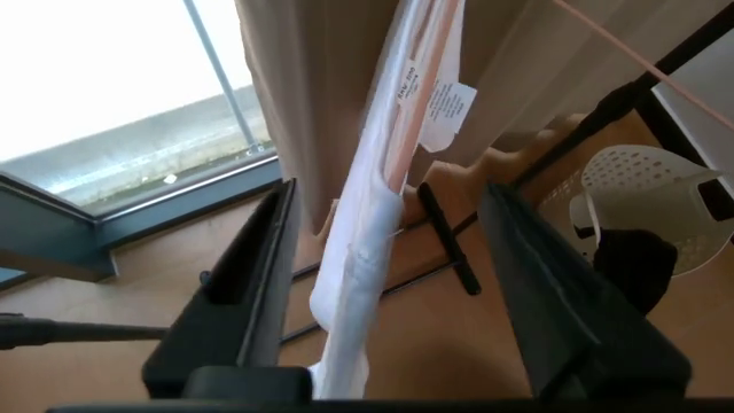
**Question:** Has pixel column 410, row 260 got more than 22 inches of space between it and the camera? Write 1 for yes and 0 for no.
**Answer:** 1

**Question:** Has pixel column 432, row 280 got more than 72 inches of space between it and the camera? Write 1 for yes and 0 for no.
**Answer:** 0

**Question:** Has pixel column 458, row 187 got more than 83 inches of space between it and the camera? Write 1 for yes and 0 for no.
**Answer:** 0

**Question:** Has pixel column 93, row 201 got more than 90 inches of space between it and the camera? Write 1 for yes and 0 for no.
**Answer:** 0

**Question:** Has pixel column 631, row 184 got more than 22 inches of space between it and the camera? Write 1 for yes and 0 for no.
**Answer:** 1

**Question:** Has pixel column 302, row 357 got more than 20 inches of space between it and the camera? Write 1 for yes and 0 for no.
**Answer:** 1

